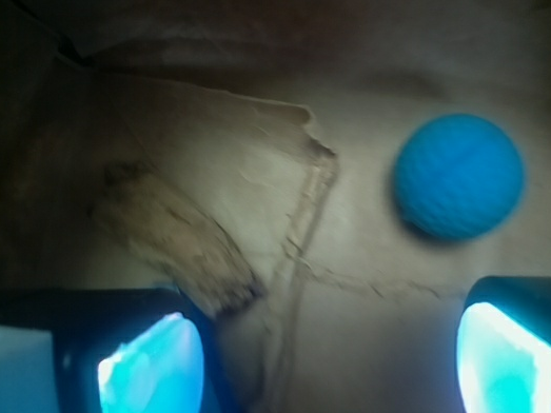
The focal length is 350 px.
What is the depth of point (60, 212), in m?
0.111
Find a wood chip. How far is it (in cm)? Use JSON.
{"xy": [176, 234], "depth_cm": 9.9}
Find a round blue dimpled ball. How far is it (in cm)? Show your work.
Pixel: (460, 175)
Edges: (411, 225), (504, 131)
Size in the image = sqrt((504 - 411)**2 + (225 - 131)**2) = 132 px
Physical size ~ 4.0 cm
Depth = focal length * physical size / size in the image = 350 * 4.0 / 132 = 10.6 cm
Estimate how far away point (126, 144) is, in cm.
11.7
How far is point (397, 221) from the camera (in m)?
0.125
